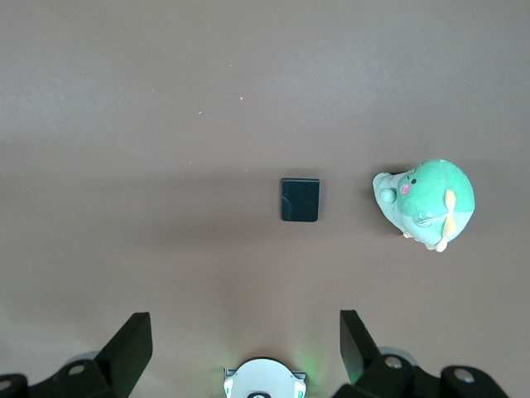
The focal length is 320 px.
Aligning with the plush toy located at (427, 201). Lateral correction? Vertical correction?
right: 23.4 cm and up: 2.7 cm

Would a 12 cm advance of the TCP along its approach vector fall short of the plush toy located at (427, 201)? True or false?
true

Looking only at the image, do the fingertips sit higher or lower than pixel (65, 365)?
higher

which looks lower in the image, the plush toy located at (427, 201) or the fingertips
the fingertips

